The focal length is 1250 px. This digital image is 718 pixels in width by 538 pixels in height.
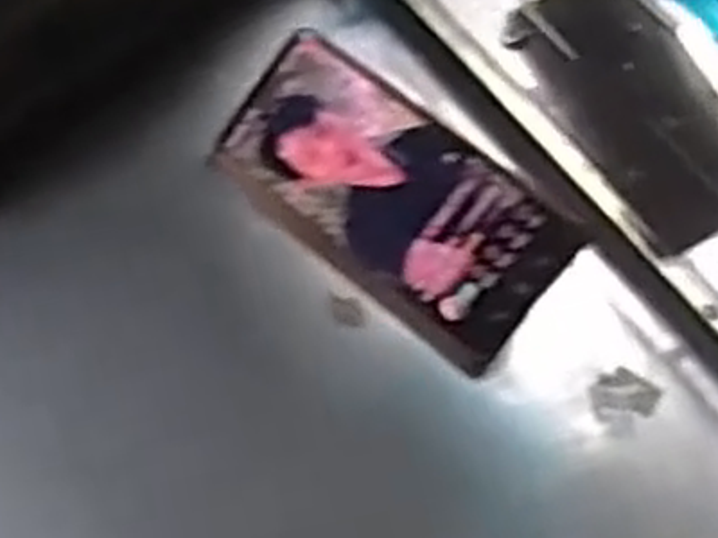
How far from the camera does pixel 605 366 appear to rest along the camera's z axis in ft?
2.029

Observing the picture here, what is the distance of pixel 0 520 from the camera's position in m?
0.520

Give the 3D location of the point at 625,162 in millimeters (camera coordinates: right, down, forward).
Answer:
(117, -51, 611)

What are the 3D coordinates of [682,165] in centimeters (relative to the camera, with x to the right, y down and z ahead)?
(13.5, -4.7, 58.3)

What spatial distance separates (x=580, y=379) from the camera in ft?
2.006

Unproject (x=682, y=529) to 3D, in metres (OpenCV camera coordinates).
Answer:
(0.129, 0.106, 0.587)

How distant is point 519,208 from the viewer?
0.587 m

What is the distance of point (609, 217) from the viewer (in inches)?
25.25

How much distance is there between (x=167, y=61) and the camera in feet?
2.115

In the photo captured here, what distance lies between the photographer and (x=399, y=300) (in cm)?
60.3

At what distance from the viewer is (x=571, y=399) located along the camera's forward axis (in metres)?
0.604

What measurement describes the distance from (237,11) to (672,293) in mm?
257

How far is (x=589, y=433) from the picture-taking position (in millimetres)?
598
